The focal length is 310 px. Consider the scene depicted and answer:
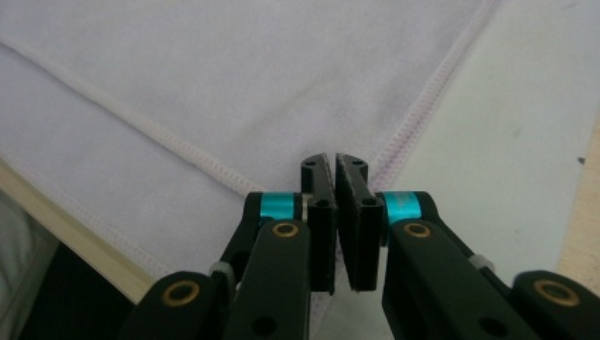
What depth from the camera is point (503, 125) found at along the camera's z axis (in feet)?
0.433

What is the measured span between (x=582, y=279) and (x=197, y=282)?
122 mm

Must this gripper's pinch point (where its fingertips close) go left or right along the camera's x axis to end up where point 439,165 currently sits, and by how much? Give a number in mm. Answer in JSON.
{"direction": "right", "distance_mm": 49}

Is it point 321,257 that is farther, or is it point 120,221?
point 120,221

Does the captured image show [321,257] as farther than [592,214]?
No

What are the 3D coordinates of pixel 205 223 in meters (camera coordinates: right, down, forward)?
(-0.038, 0.022, 0.125)

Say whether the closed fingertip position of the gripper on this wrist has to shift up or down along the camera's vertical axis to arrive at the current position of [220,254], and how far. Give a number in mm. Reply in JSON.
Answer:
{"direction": "down", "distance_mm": 23}

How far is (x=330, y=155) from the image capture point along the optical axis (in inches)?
5.20

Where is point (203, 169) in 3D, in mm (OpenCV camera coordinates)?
(-43, 0, 137)

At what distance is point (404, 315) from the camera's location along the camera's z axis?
65mm

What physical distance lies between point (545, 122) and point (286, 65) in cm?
12.2

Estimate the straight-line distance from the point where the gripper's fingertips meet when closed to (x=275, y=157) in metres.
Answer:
0.033

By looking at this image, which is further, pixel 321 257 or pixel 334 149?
pixel 334 149

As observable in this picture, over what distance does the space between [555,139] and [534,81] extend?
3.2 cm

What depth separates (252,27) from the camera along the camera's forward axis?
0.598 ft

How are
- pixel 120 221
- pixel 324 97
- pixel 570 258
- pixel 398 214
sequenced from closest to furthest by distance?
pixel 398 214 < pixel 570 258 < pixel 120 221 < pixel 324 97

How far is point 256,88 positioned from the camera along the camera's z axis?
0.518 ft

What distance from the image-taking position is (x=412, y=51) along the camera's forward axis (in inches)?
6.23

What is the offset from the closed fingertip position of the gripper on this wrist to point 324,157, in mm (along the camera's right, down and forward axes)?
(0, -11, -5)

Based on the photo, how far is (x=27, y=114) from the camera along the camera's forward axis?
0.546ft

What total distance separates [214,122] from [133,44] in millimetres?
88

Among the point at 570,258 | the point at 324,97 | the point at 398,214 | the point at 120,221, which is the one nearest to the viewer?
the point at 398,214

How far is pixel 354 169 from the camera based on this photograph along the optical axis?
0.091 meters

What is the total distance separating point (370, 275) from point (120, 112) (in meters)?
0.149

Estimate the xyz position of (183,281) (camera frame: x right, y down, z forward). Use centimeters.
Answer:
(-2.2, 2.1, 5.7)

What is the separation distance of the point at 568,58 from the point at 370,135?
105 mm

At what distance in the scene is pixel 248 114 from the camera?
0.492 feet
